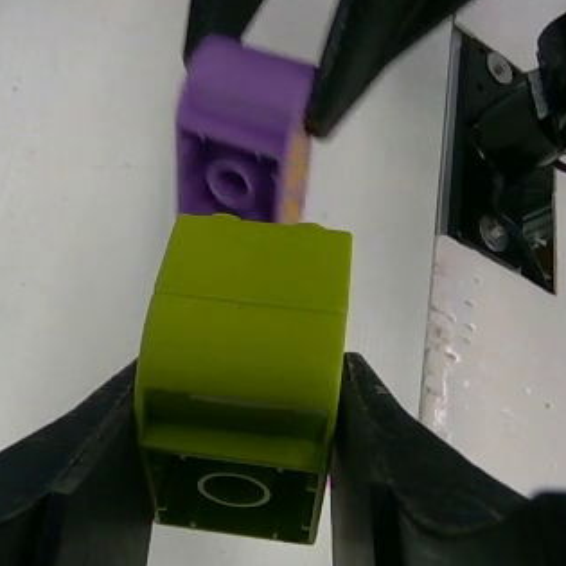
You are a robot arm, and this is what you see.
Q1. In a camera frame with z pointing forward, is the z-offset from the purple brick near (238, 155) to the lime green brick near (243, 371) negative or positive?
A1. Negative

Q2. If the camera may only move in a straight line, which of the purple brick near (238, 155) or the lime green brick near (243, 371) is the longer trip to bump?
A2. The purple brick

